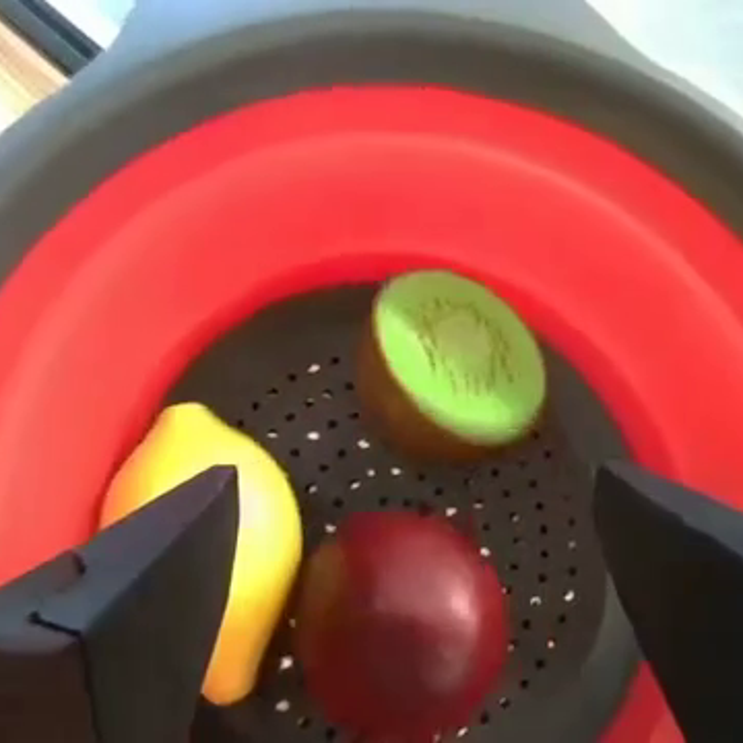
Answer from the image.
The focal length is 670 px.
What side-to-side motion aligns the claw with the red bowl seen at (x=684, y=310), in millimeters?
right by 65 millimeters

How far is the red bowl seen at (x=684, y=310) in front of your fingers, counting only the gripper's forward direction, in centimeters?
6.0 centimeters

